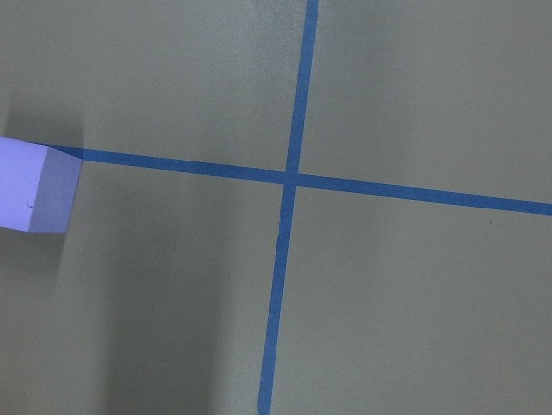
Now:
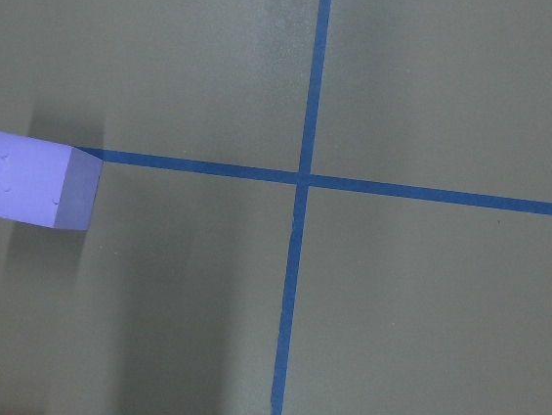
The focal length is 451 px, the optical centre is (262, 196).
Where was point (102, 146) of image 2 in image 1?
[82, 145]
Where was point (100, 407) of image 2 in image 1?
out of view
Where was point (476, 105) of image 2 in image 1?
[469, 102]
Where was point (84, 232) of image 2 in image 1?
[63, 234]
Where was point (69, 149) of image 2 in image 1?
[45, 149]
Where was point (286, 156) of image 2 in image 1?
[273, 154]
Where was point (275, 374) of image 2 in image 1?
[261, 380]
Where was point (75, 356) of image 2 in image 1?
[55, 363]
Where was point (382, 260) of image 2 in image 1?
[372, 262]
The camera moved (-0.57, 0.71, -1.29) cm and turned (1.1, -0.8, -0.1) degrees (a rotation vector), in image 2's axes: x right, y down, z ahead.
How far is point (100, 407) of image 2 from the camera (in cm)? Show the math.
In image 1: out of view, so can't triangulate
Estimated depth ≈ 36.2 cm
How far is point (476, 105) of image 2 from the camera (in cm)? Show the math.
In image 1: (469, 102)
Lens distortion: small
Without the rotation = (469, 102) rotated by (-1.1, 0.8, 0.1) degrees = (476, 111)
Parallax in y = 111 − 105 = 6 px, too small to triangulate
Estimated depth ≈ 38.4 cm
